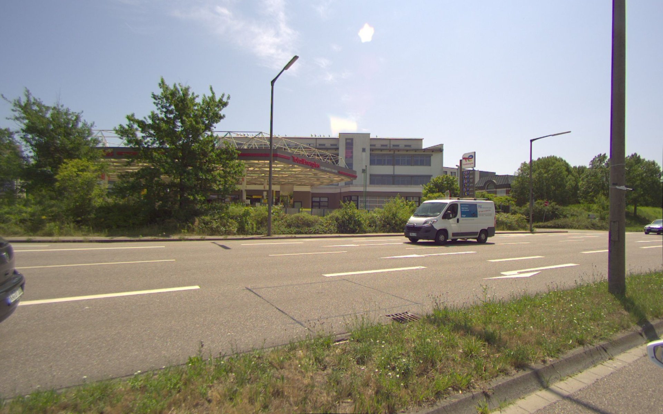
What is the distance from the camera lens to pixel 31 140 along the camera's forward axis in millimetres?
20026

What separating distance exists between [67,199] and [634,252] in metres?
26.9

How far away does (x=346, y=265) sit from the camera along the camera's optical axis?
347 inches

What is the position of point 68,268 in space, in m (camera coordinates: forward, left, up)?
(7.53, 5.88, -1.26)

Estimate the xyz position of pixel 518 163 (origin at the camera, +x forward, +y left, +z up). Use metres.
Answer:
(62.08, -33.65, 8.10)

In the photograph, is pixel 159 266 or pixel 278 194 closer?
pixel 159 266

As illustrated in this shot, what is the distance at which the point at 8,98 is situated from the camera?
64.1ft

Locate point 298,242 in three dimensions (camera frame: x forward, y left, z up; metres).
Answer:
(15.20, 1.59, -1.39)

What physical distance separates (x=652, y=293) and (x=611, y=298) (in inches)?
42.0

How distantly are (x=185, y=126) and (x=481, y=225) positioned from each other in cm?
1795

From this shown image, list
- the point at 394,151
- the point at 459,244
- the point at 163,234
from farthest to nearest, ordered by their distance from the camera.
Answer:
1. the point at 394,151
2. the point at 163,234
3. the point at 459,244

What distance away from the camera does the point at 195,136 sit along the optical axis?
20642mm

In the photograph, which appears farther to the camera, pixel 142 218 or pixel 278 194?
pixel 278 194

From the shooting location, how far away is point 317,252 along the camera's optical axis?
11.4 metres

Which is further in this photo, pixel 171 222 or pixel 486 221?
pixel 171 222

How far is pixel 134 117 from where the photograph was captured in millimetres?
20626

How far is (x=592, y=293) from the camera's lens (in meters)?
5.56

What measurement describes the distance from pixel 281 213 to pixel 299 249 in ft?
37.2

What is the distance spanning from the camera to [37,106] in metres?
20.9

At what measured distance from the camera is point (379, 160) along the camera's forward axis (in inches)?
2891

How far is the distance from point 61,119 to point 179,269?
66.9 ft

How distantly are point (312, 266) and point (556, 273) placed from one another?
600 centimetres

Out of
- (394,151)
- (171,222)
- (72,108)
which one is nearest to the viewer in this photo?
(171,222)
